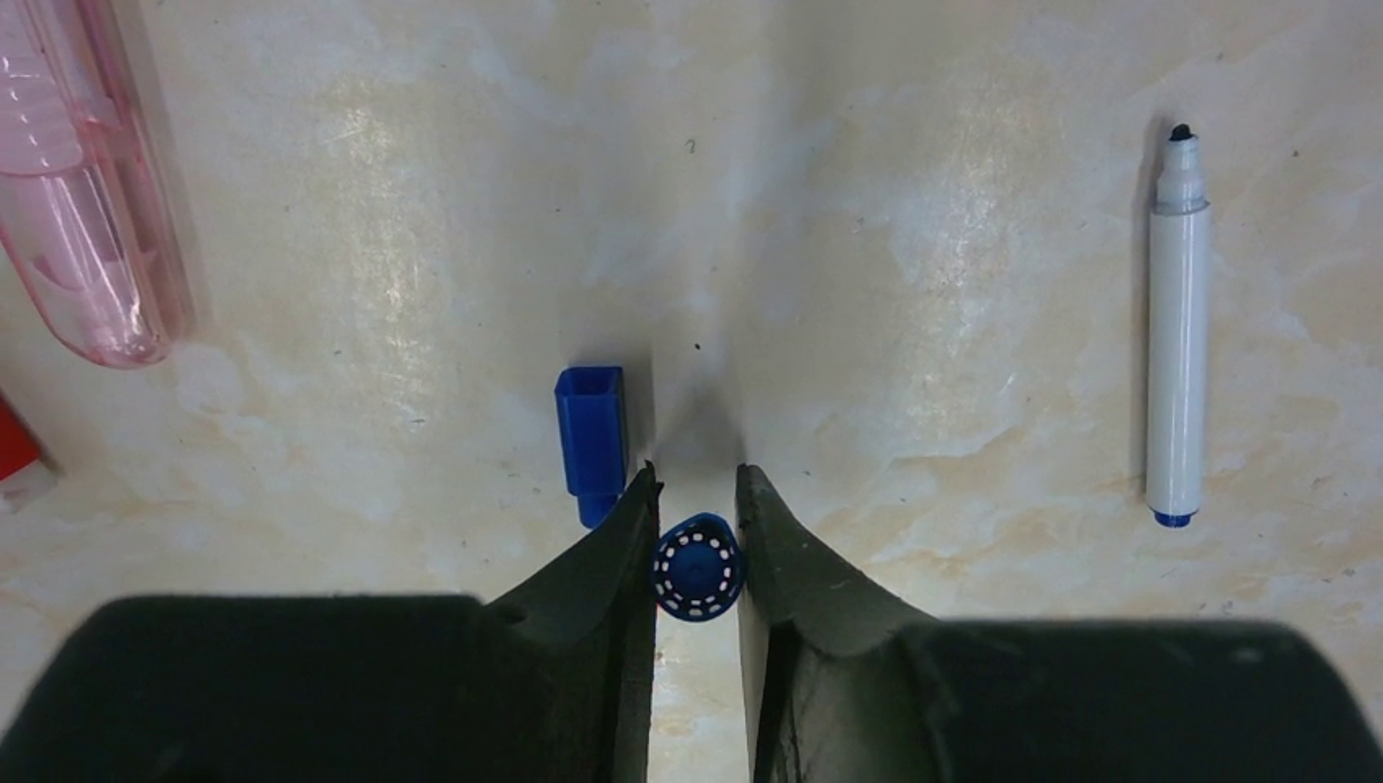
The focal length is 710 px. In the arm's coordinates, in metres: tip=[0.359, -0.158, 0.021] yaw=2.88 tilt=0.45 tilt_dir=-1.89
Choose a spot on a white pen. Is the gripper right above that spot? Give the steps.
White pen: at (1178, 227)
Where the gripper would land: (703, 483)
Error right in the image ~ 0.084 m
Error up in the image ~ 0.055 m
Image right, in the arm's axes = (cos(yaw), sin(yaw)) = (cos(2.88), sin(2.88)) = (-0.966, 0.259)
Image up, in the arm's axes = (-sin(yaw), cos(yaw)) = (-0.259, -0.966)
Move = error right * image right + error up * image up = 0.084 * (-0.966, 0.259) + 0.055 * (-0.259, -0.966) = (-0.095, -0.031) m
Target = tip + move = (0.359, -0.158) + (-0.095, -0.031) = (0.264, -0.189) m
Distance to move = sqrt((-0.095)**2 + (-0.031)**2) = 0.100 m
Lined up (within 0.02 m)? 0.100 >= 0.02, so no
